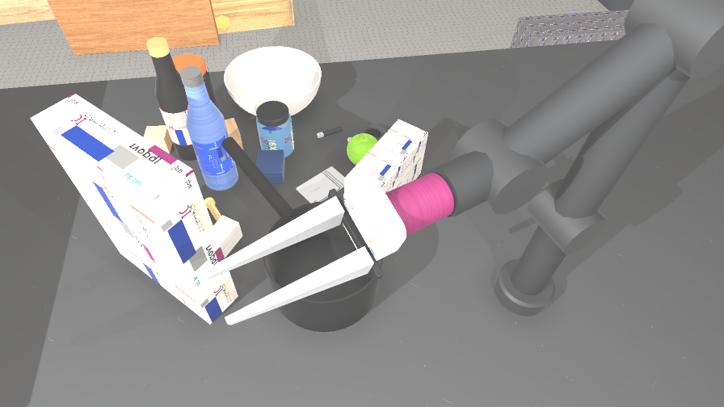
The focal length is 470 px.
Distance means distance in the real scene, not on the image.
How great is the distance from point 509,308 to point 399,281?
0.556 feet

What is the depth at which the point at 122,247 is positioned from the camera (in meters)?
0.715

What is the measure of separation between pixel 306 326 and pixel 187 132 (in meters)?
0.413

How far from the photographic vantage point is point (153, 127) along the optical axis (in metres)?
0.891

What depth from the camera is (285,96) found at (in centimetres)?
101.5

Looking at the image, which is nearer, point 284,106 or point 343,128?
point 284,106

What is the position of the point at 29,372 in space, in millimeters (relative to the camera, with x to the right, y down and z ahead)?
(-448, 228, 639)

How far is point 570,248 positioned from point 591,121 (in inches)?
8.28

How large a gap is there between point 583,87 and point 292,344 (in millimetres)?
497

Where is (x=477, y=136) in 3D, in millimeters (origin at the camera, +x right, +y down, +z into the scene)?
(111, -64, 452)

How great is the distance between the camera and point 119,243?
70.5 cm

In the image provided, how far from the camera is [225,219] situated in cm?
76.2

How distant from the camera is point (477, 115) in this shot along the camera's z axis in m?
1.002

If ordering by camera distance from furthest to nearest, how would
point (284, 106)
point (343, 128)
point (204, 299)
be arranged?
point (343, 128)
point (284, 106)
point (204, 299)

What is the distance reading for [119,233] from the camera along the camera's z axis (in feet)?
2.159

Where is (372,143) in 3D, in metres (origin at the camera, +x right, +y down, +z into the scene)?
(0.020, -0.110, 0.863)

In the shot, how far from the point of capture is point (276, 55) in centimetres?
101.7

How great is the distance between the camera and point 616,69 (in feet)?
1.290

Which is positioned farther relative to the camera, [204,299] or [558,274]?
[558,274]

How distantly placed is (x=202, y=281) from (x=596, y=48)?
1.086 metres

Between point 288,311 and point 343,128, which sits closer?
point 288,311

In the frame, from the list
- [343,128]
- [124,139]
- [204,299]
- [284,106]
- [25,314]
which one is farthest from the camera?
[343,128]

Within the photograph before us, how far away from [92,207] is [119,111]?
0.393m
